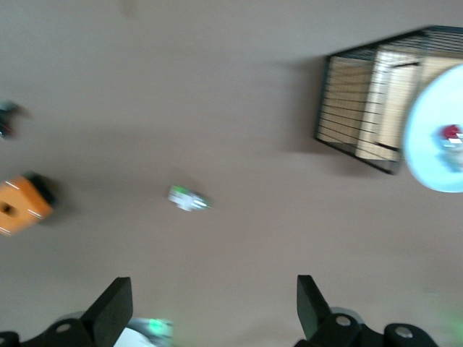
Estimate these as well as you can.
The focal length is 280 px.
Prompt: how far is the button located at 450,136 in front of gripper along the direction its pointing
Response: 239 mm

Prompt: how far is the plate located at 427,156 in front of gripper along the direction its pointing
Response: 252 mm

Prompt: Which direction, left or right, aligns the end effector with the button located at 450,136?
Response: Right

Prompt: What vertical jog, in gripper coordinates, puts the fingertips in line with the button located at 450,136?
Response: 98 mm up

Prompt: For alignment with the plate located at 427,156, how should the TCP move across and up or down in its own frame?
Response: 295 mm right; 70 mm up

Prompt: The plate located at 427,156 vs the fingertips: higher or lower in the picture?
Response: Higher

